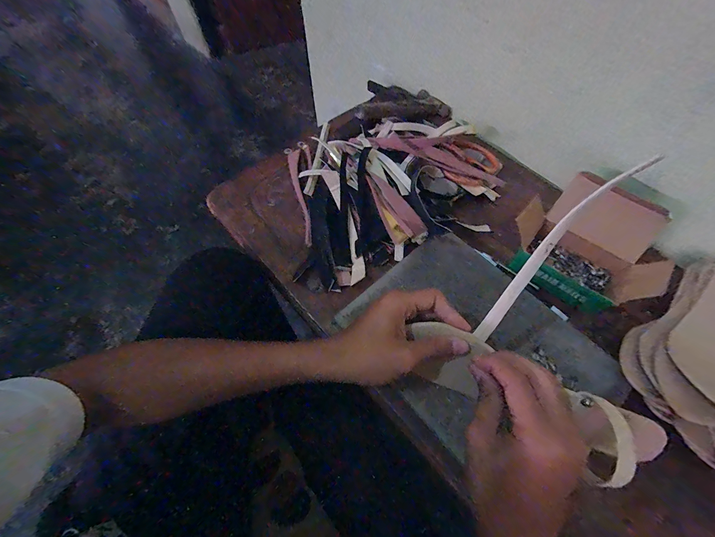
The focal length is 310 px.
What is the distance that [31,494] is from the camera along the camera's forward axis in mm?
220

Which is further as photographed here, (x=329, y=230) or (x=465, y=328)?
(x=329, y=230)

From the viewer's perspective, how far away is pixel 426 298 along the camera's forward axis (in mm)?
289

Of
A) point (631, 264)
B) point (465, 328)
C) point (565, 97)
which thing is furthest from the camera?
point (565, 97)

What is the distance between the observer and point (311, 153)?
531 millimetres

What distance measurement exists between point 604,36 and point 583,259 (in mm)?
327

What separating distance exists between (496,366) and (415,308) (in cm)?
8.1

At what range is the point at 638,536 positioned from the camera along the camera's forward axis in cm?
31.3

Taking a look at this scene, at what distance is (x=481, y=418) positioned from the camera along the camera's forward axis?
0.815ft

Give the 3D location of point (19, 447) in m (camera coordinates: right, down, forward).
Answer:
(-0.243, 0.128, 0.221)

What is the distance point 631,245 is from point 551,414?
0.307 m

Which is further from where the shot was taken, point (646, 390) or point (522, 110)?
point (522, 110)

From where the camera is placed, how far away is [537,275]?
0.418 m

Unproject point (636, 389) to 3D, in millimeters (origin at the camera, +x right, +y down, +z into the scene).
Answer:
(313, 135, 345)

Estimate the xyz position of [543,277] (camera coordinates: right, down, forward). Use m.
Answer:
(0.250, 0.012, 0.414)

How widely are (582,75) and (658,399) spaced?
1.524ft

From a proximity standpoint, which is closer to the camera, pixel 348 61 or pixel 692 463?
pixel 692 463

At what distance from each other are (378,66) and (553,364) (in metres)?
0.593

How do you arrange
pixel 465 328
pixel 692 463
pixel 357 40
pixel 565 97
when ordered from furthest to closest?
1. pixel 357 40
2. pixel 565 97
3. pixel 692 463
4. pixel 465 328

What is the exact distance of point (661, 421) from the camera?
1.095 ft

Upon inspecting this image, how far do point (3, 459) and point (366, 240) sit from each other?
380 mm

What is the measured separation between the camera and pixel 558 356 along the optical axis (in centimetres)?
36.9

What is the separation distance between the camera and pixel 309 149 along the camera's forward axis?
532 mm
